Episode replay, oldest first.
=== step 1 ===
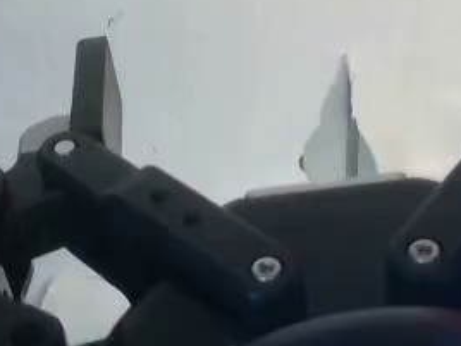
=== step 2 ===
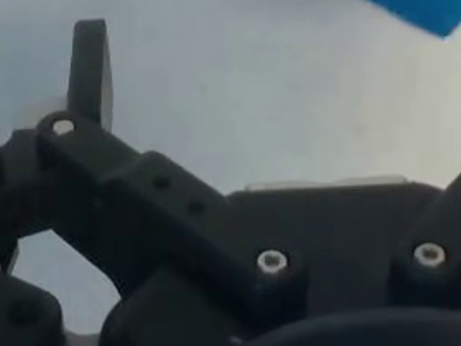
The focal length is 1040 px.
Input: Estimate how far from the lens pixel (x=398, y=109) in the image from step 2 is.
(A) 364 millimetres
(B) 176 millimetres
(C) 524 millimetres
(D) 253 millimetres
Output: A
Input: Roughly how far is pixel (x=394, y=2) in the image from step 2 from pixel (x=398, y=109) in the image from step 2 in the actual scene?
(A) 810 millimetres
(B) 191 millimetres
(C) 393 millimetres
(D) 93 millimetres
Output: D
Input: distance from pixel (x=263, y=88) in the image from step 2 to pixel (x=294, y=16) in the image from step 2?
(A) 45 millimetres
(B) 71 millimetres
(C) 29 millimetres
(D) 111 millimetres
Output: C
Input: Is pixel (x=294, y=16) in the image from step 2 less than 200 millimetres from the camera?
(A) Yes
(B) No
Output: B
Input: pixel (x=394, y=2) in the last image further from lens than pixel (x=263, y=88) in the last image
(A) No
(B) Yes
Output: A
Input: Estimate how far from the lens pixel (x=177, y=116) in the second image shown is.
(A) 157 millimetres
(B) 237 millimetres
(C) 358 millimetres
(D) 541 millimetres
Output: C
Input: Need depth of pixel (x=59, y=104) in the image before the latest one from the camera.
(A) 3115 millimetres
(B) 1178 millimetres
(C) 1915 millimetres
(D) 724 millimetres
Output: D
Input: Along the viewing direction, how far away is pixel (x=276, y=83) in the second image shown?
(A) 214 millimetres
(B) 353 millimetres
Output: B
